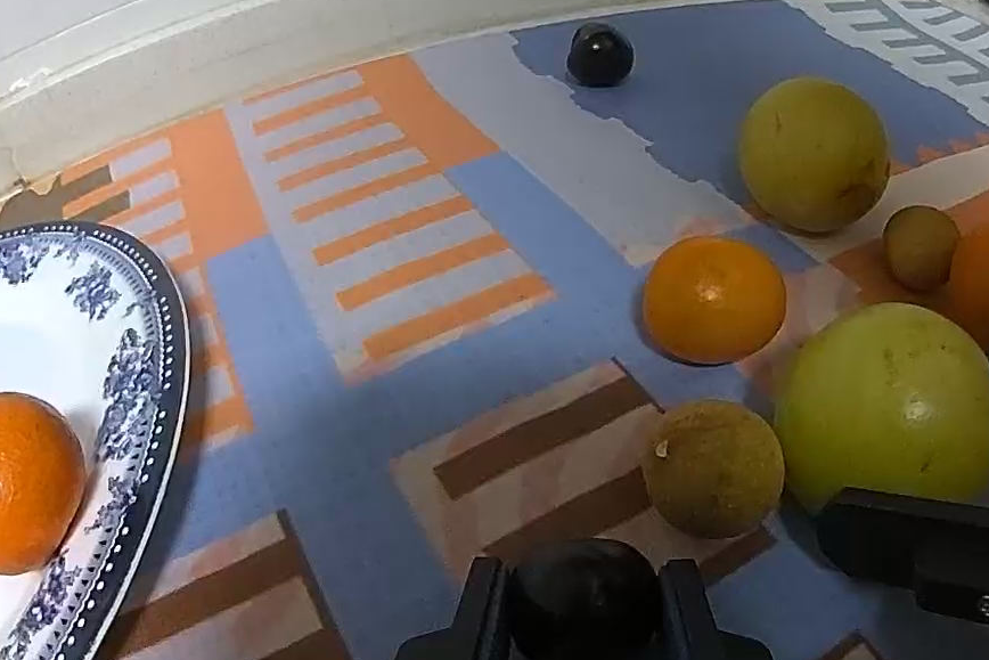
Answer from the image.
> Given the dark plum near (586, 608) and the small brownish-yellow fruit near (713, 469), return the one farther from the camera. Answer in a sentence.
As for the dark plum near (586, 608) and the small brownish-yellow fruit near (713, 469), the farther away is the small brownish-yellow fruit.
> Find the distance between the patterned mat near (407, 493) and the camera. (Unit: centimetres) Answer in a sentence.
The distance from the camera to the patterned mat near (407, 493) is 14.7 cm.
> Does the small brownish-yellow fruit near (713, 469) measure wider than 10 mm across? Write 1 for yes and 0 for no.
1
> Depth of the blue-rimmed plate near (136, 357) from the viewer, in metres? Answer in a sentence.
The camera is separated from the blue-rimmed plate near (136, 357) by 0.155 m.
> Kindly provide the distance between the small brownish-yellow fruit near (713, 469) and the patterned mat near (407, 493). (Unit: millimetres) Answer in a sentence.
The 3D distance between the small brownish-yellow fruit near (713, 469) and the patterned mat near (407, 493) comes to 65 mm.
